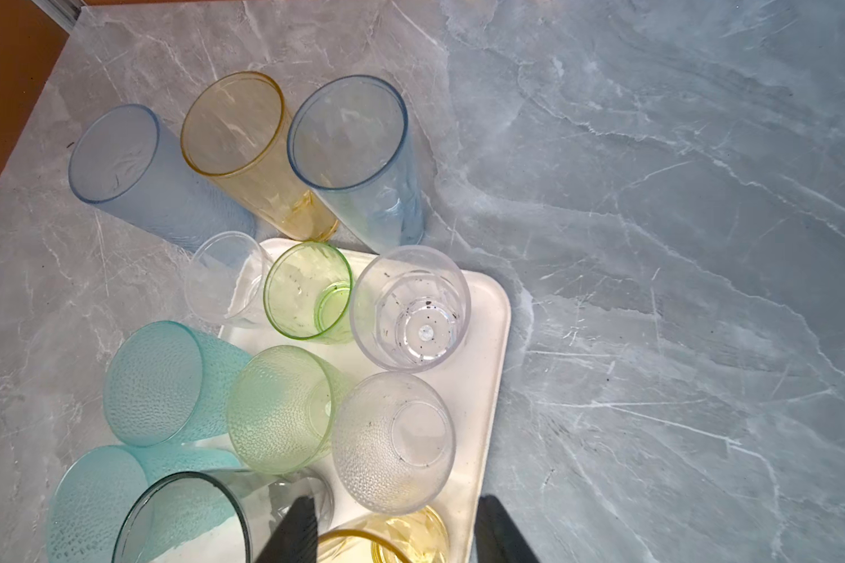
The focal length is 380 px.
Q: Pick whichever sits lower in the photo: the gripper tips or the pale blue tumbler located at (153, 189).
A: the gripper tips
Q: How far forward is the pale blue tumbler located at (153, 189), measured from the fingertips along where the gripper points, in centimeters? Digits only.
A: 23.4
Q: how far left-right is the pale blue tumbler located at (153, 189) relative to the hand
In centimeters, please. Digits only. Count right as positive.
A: -18.6
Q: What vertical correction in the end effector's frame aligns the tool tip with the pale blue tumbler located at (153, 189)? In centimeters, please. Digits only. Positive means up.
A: 2.7
